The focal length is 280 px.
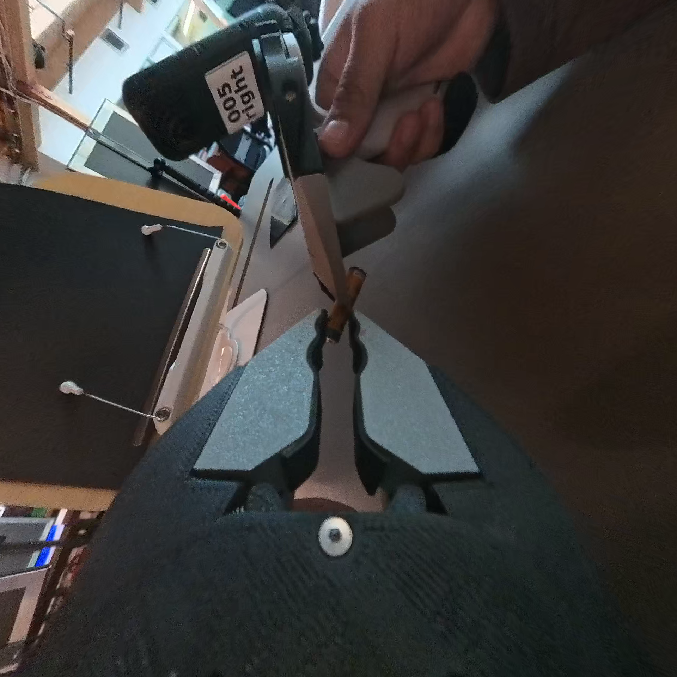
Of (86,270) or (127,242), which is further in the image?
(127,242)

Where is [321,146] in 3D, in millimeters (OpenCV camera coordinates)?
(-9, -101, 150)

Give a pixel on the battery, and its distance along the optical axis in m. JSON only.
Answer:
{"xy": [339, 318], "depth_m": 0.146}

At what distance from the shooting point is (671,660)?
8.2cm

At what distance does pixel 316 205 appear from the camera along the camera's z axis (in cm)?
13.8

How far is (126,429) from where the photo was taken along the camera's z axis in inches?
9.75

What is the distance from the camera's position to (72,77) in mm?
4600

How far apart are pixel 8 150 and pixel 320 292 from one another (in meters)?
7.67

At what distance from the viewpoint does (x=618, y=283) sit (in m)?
0.12

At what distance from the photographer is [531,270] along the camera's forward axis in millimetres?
150

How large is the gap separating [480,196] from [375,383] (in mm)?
172

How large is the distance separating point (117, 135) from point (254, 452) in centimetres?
102.8

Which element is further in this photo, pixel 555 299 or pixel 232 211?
pixel 232 211

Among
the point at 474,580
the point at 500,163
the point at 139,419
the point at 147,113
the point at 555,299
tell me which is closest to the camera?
the point at 474,580

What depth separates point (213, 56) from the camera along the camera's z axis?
0.531 feet

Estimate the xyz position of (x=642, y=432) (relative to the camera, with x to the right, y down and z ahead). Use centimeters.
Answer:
(10.9, 3.4, 10.2)

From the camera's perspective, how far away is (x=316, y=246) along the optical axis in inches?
5.72

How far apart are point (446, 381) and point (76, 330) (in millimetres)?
337
